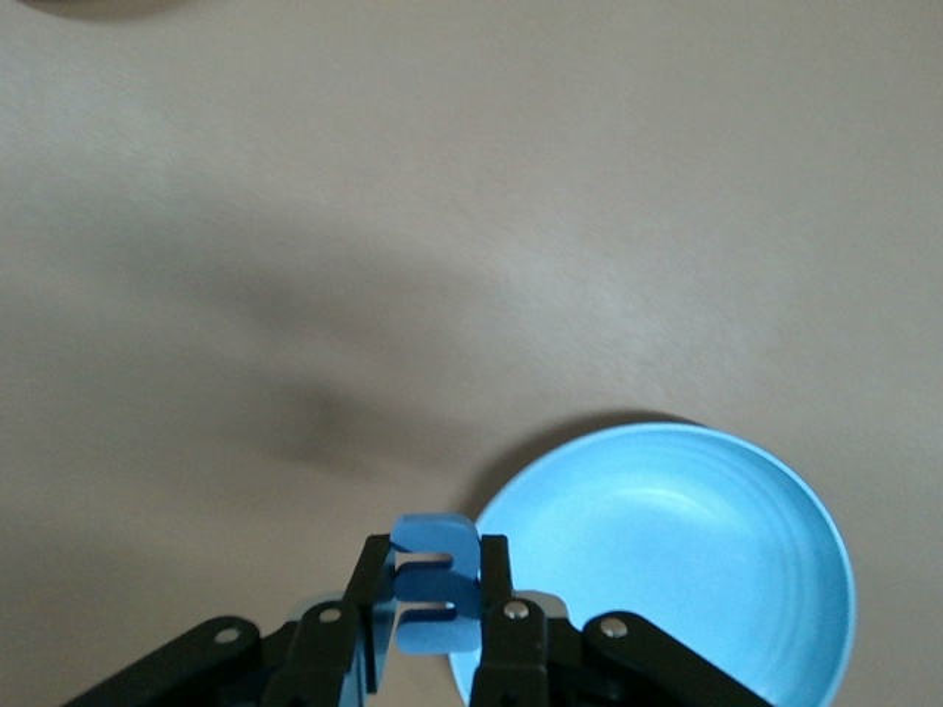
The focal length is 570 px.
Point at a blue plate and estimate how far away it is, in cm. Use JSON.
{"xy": [672, 523], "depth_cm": 28.6}
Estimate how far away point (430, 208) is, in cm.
27.2
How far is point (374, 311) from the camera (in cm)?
27.7
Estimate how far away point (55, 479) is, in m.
0.280
